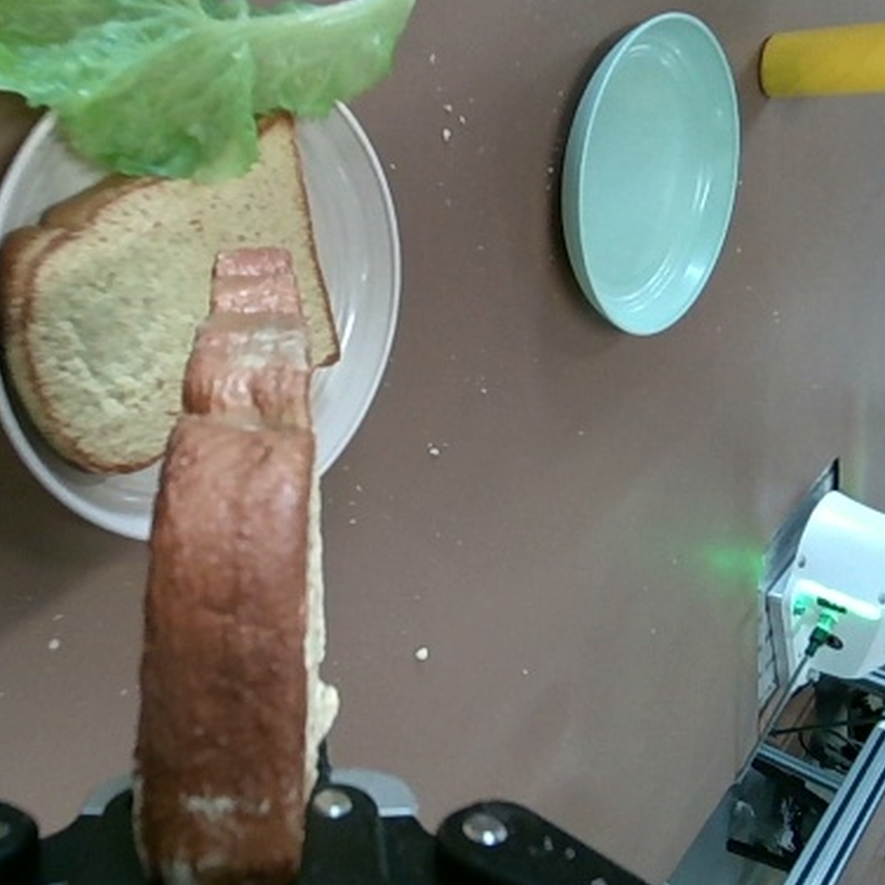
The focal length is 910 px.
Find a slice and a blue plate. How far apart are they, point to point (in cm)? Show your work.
Slice: at (106, 280), depth ≈ 33.3 cm
Blue plate: at (653, 139), depth ≈ 59.5 cm
Gap in the image plane ≈ 32.2 cm
Depth gap = 59.5 - 33.3 = 26.2 cm
Total distance = √(gap in the image plane² + depth gap²) = √(32.2² + 26.2²) = 41.5 cm
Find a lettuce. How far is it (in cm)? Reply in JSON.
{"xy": [102, 17], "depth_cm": 31.4}
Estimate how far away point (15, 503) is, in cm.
34.8
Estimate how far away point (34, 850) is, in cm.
11.1
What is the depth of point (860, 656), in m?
0.918
